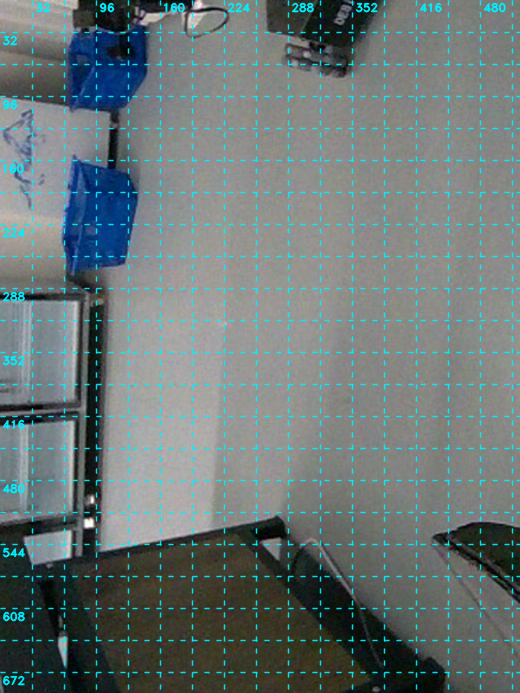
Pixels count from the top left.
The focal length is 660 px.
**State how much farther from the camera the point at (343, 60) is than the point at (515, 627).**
About 1.29 m.

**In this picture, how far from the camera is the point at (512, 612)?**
It's 0.08 m away.

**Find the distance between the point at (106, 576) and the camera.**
Somewhere near 1.41 m.

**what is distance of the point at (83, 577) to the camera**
Somewhere near 1.39 m.

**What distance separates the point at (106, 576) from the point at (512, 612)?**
Looks like 1.44 m.

